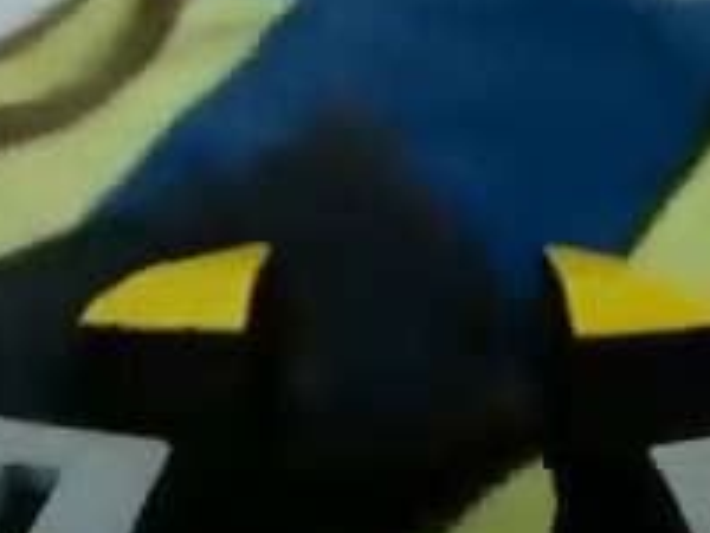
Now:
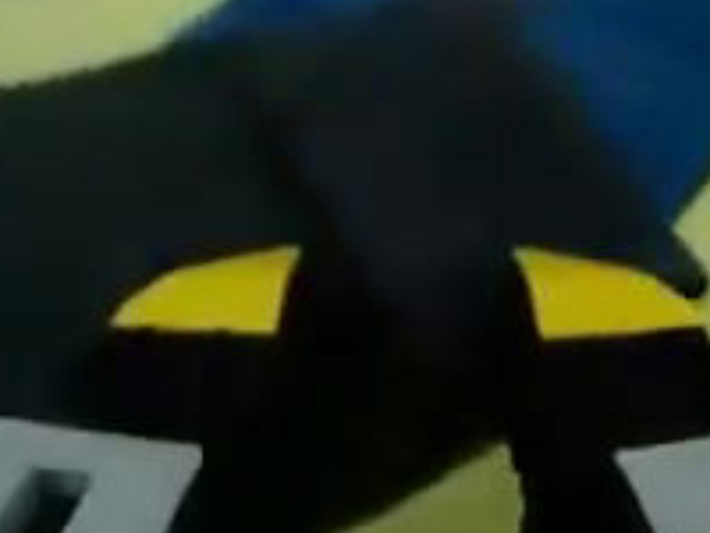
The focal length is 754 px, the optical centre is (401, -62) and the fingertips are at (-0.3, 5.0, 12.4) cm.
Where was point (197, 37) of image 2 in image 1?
[109, 207]
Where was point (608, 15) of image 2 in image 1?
[489, 134]
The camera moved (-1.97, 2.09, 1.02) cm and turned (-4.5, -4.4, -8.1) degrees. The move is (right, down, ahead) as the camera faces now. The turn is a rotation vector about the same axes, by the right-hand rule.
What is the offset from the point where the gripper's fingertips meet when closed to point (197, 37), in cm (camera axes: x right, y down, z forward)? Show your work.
In image 1: (109, 207)
Lens distortion: too large to triangulate
Depth ≈ 17.2 cm
Right of the camera ≈ -4.8 cm
Down from the camera ≈ 2.3 cm
From the fingertips = (right, down, depth) - fingertips = (-4.8, 2.3, 17.2) - (-0.3, 5.0, 12.4) = (-4.5, -2.7, 4.8) cm
Between the fingers? no
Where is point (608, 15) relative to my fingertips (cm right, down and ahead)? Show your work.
In image 1: (489, 134)
Lens distortion: small
With the camera's turn undone = (489, 134) rotated by (4.5, 4.4, 8.1) degrees = (522, 88)
Parallax in x = 522 - 608 = -86 px
Pixels from centre = 522 - 401 = 121 px
Depth = (focal length · move right - pixels from centre · move ahead) / parallax = (754 · (-1.97) - 121 · 1.02) / (-86) = (-1485.38 - 123.42) / (-86) = -1608.8 / (-86) = 18.7 cm
Right of the camera ≈ 5.3 cm
Down from the camera ≈ 2.0 cm
From the fingertips = (right, down, depth) - fingertips = (5.3, 2.0, 18.7) - (-0.3, 5.0, 12.4) = (5.6, -3.0, 6.3) cm
Between the fingers? no
